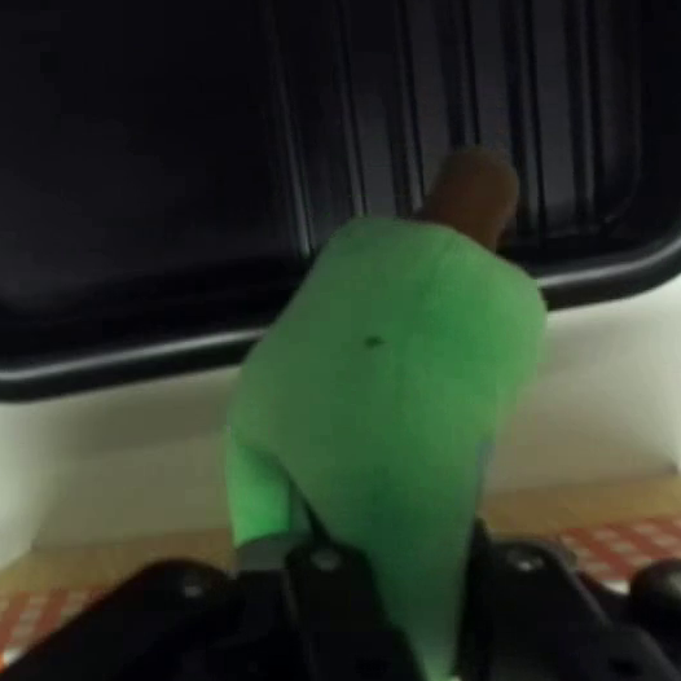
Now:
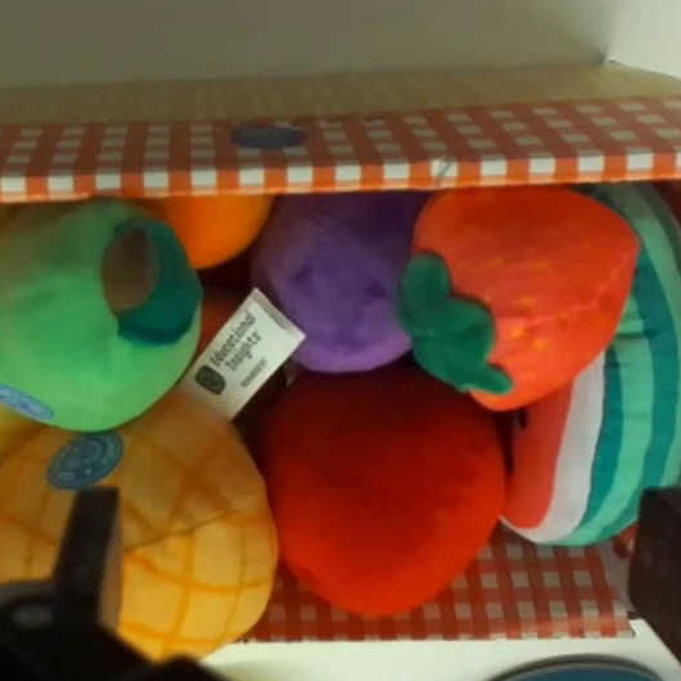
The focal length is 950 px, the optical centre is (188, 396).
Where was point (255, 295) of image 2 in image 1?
out of view
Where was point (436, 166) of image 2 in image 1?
hidden
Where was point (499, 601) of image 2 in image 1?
out of view
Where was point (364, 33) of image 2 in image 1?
hidden
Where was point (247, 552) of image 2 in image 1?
out of view
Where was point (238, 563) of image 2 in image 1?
out of view
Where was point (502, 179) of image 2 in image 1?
hidden
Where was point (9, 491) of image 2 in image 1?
out of view
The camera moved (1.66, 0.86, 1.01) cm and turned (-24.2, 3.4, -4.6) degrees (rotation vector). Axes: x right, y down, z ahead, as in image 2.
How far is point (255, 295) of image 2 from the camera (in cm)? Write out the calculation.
Same point in image 1: out of view, so can't triangulate
Estimated depth ≈ 27.3 cm
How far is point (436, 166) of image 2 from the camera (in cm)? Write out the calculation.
Same point in image 1: hidden, so can't triangulate
Estimated depth ≈ 21.3 cm
